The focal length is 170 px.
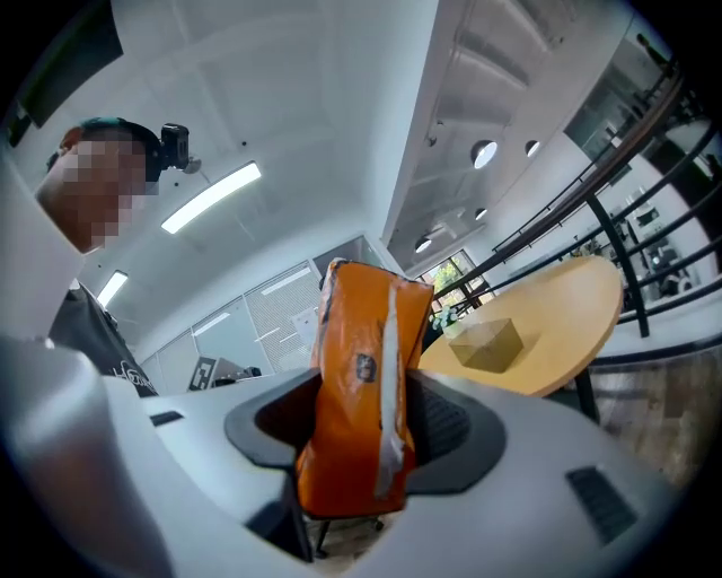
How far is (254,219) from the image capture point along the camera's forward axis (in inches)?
77.78

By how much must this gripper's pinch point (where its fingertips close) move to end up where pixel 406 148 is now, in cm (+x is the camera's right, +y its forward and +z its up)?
(30.9, 84.1, 96.7)

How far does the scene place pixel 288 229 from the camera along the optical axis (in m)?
1.964

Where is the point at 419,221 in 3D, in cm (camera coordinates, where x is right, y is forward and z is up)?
(144.5, 403.0, 157.2)

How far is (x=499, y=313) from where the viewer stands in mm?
617

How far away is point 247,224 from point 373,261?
69.40 inches

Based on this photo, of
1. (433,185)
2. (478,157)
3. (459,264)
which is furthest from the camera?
(459,264)

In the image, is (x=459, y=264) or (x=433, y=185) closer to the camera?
(x=433, y=185)

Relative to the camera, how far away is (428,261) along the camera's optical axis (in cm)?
408.2

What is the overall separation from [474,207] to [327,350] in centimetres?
575.0

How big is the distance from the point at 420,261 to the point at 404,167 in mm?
3070

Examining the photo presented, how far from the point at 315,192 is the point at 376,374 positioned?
2529 millimetres

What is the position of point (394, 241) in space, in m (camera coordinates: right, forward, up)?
(0.765, 3.899, 1.017)

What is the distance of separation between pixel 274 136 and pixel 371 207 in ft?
4.283

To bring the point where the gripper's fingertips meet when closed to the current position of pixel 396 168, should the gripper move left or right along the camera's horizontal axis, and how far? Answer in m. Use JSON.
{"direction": "right", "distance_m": 0.272}

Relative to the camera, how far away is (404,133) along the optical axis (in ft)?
2.823

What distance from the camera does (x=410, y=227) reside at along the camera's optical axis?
398.2cm

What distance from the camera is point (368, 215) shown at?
2.034 metres

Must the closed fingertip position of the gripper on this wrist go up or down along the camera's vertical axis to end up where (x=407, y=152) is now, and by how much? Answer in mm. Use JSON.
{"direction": "up", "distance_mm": 964}

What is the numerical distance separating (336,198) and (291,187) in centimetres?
60.8

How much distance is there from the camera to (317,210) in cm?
206.9

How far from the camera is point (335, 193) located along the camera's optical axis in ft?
7.083

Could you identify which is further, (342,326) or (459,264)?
(459,264)

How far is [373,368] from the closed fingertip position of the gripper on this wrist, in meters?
0.030

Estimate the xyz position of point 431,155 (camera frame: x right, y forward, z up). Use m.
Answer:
(1.207, 2.410, 2.234)

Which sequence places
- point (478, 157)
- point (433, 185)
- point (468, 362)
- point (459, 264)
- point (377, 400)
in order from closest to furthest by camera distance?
point (377, 400) → point (468, 362) → point (478, 157) → point (433, 185) → point (459, 264)
